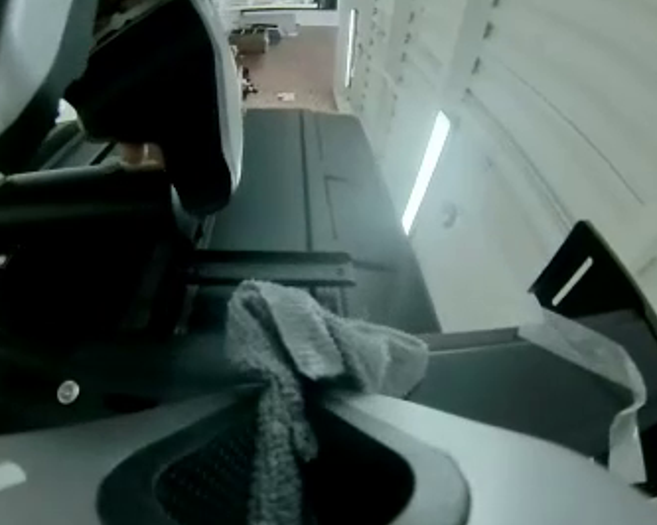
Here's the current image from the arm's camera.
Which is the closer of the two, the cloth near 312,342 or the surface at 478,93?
The cloth near 312,342.
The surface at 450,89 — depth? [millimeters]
Roughly 2005mm.
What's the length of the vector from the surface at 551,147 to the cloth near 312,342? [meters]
Roughly 1.810m.
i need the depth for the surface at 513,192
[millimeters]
Roughly 1664mm.
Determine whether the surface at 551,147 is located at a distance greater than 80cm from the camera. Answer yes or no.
Yes.
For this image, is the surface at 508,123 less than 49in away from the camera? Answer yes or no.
No.
